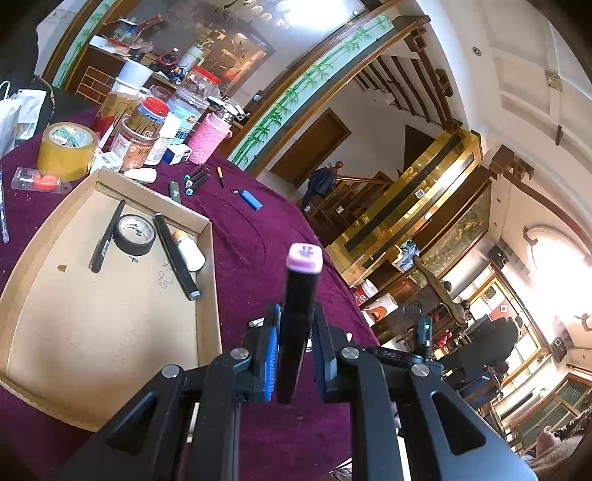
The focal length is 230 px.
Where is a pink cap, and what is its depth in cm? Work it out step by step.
Position in the image: (305, 259)
Edges: (303, 273), (306, 243)
Size in pixels = √((306 - 303)² + (273 - 243)²) = 30 px
Actual size ≈ 1.1 cm
Distance = focal length · actual size / size in pixels = 230 · 1.1 / 30 = 8.4 cm
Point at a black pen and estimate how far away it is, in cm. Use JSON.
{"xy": [107, 236], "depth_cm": 19.8}
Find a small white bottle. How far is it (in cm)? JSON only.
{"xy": [189, 249], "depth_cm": 27.4}
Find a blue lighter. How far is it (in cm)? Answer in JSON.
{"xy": [252, 199], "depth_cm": 63.4}
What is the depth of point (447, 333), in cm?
284.6
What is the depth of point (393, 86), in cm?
299.3
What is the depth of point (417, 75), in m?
2.09
